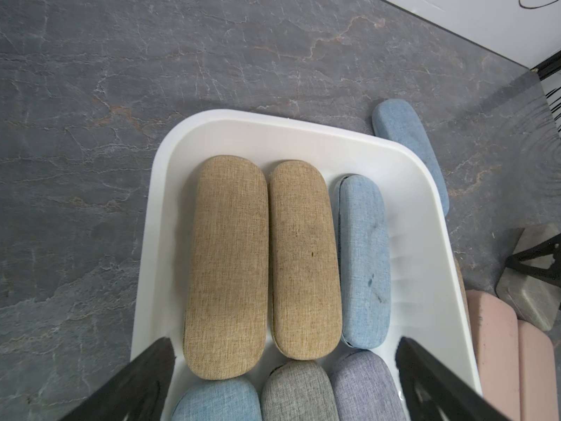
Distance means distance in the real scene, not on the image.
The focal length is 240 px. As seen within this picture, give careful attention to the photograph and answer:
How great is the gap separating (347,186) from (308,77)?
158 mm

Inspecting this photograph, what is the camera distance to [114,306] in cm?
18.1

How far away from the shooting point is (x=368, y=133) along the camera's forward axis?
316mm

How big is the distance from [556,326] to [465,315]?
0.313m

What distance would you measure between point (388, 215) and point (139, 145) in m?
0.261

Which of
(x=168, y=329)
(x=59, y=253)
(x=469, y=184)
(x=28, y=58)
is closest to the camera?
(x=168, y=329)

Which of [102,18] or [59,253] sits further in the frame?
[102,18]

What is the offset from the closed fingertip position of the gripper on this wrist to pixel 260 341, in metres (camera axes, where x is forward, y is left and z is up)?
(0.080, 0.017, -0.040)

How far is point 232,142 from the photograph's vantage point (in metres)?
0.194

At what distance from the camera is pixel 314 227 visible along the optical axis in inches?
8.04

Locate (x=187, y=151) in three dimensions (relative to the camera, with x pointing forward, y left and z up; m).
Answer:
(0.173, 0.067, 0.040)

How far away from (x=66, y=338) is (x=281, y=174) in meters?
0.194

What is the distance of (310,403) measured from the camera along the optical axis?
0.570 ft

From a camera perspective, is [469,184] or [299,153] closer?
[299,153]

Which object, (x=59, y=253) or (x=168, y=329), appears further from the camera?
(x=59, y=253)

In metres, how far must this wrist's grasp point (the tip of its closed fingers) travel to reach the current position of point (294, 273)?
0.094

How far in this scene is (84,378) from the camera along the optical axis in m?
0.165

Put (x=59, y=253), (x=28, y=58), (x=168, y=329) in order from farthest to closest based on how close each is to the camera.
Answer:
(x=28, y=58), (x=59, y=253), (x=168, y=329)

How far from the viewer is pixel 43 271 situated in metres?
0.173

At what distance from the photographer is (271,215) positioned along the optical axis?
205 millimetres

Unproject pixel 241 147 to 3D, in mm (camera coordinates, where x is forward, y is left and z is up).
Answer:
(201, 33, 50)

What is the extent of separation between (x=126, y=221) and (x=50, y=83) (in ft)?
0.426

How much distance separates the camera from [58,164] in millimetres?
193

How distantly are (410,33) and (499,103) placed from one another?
23.4 centimetres

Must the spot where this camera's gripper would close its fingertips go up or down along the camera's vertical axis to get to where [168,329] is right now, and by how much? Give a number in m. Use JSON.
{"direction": "down", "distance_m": 0.023}

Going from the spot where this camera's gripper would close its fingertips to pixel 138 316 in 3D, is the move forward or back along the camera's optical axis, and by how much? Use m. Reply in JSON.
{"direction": "forward", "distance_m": 0.030}

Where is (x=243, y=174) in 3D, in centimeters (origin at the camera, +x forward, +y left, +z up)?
(20.1, 3.2, 2.8)
